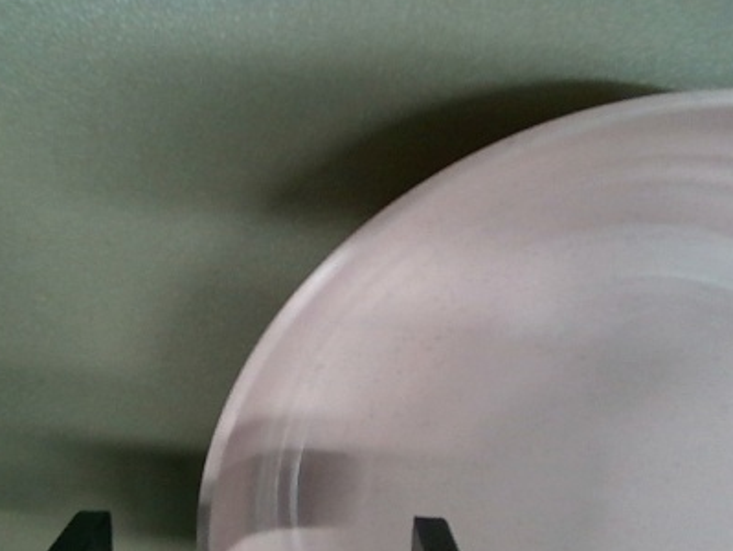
**Estimate depth: the pink plate at (594, 406).**
Its depth is about 17.4 cm.

**Estimate depth: the spot at pixel (193, 375).**
Its depth is about 16.3 cm.

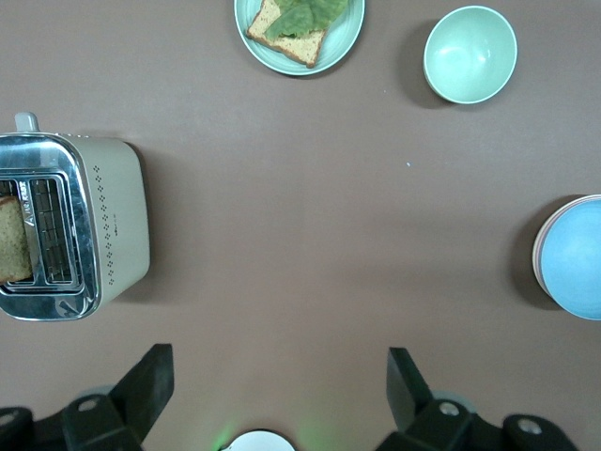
**Estimate depth: the spot at pixel (114, 91).**
Its depth is about 59.9 cm.

**Estimate depth: the spot at pixel (456, 384).**
Its depth is about 68.5 cm.

